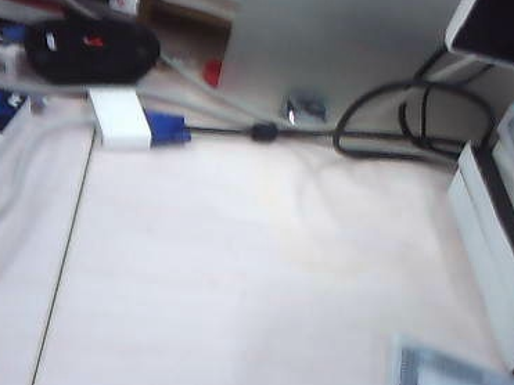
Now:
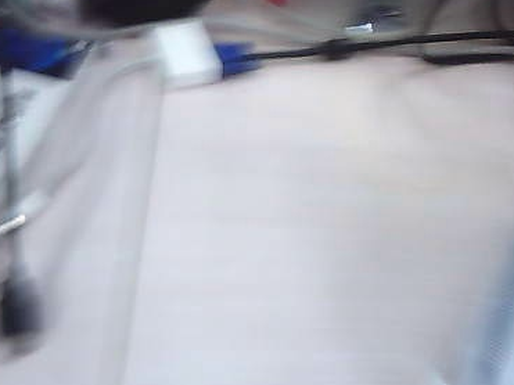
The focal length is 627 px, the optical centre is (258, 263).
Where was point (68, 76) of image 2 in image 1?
[0, 128]
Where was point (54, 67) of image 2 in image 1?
out of view
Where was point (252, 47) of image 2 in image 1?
[184, 121]
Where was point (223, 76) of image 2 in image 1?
[153, 144]
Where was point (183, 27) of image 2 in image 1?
[118, 93]
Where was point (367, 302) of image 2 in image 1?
[273, 371]
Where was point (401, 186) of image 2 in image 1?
[311, 264]
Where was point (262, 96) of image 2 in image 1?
[189, 167]
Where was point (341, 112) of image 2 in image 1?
[261, 191]
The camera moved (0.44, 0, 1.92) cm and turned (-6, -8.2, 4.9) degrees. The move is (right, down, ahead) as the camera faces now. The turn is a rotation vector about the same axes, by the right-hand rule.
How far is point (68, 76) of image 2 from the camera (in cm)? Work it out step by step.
Same point in image 1: (0, 128)
Lens distortion: small
Corrected for the turn = (0, 128) rotated by (6, 8.2, -4.9) degrees = (82, 84)
Disparity in x = 82 - 68 = 14 px
Pixels from centre = 82 - 258 = -176 px
Depth = (focal length · move right - pixels from centre · move ahead) / disparity = (627 · 0.44 - (-176) · 1.92) / 14 = (275.88 - (-337.92)) / 14 = 613.8 / 14 = 43.8 cm
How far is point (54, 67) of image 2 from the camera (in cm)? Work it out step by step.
Same point in image 1: out of view, so can't triangulate
Estimated depth ≈ 43.3 cm
